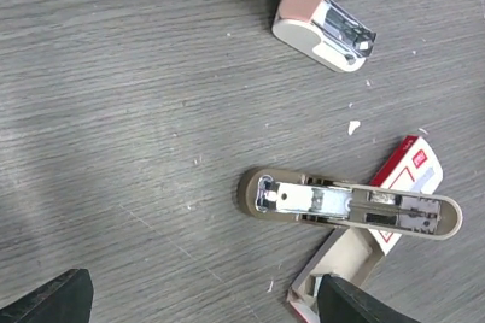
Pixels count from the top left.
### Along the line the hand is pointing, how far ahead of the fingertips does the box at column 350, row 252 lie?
93 millimeters

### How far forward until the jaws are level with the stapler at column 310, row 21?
133 millimeters

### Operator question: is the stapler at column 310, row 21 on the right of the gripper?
yes

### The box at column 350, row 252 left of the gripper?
no

